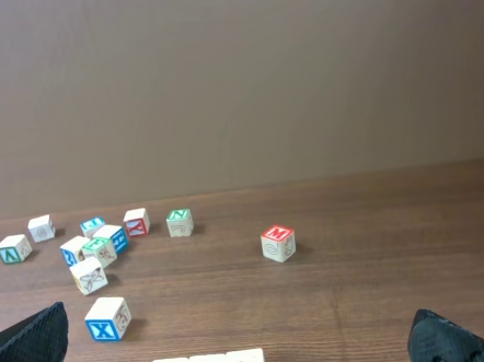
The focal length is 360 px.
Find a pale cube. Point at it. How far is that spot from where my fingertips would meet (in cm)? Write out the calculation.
Where the fingertips would meet: at (237, 325), depth ≈ 9.5 cm
Pale cube: at (108, 317), depth ≈ 33.8 cm
Ahead = object depth - fingertip depth = 33.8 - 9.5 = 24.3 cm
Right of the fingertips ≈ -12.4 cm
Down from the fingertips ≈ 8.2 cm
Distance = sqrt(ahead^2 + right^2 + down^2) = sqrt(24.3^2 + (-12.4)^2 + 8.2^2) = 28.5 cm
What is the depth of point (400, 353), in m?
0.290
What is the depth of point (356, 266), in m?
0.399
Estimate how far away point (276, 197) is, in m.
0.585
